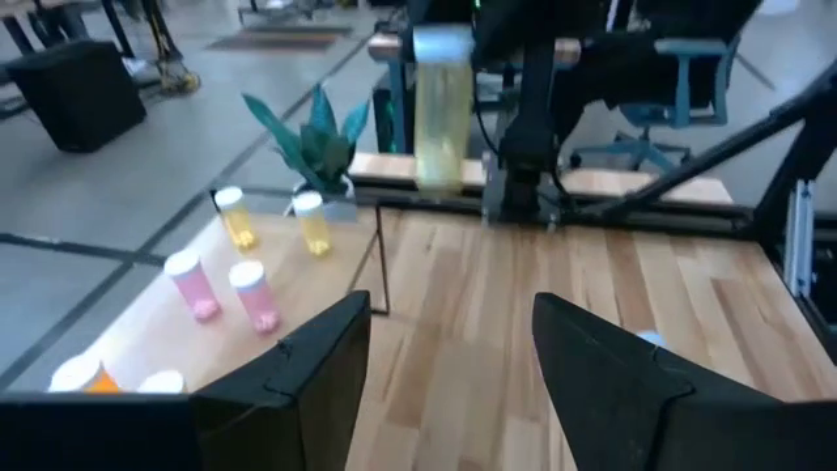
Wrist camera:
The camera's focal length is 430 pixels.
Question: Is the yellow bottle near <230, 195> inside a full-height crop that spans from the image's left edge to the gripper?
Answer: yes

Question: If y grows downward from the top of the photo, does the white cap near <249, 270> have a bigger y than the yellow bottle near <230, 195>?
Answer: yes

